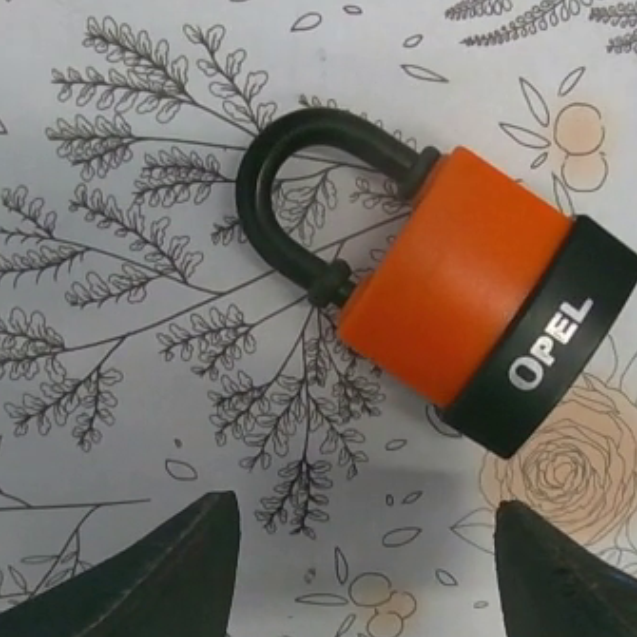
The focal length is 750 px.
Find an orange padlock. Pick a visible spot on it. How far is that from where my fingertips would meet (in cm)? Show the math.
Where the fingertips would meet: at (364, 515), depth ≈ 14.9 cm
Orange padlock: at (493, 299), depth ≈ 13.2 cm
Ahead = object depth − fingertip depth = 13.2 − 14.9 = -1.7 cm
Right of the fingertips ≈ 2.3 cm
Down from the fingertips ≈ -4.0 cm
Straight-line distance = √(ahead² + right² + down²) = √((-1.7)² + 2.3² + (-4.0)²) = 4.9 cm
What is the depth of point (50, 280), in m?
0.14
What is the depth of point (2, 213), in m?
0.14
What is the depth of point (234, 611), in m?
0.17
